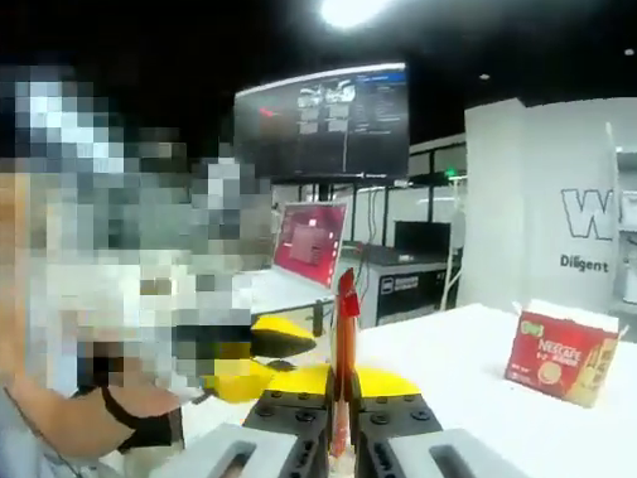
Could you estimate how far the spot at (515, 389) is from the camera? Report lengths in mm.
381 millimetres from the camera.
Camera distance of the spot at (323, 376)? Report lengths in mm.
Depth: 93 millimetres.
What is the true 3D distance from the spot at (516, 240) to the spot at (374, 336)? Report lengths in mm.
Around 2157 millimetres.
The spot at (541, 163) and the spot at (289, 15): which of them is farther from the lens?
I'd go with the spot at (541, 163).
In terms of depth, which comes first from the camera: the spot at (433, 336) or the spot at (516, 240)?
The spot at (433, 336) is closest.
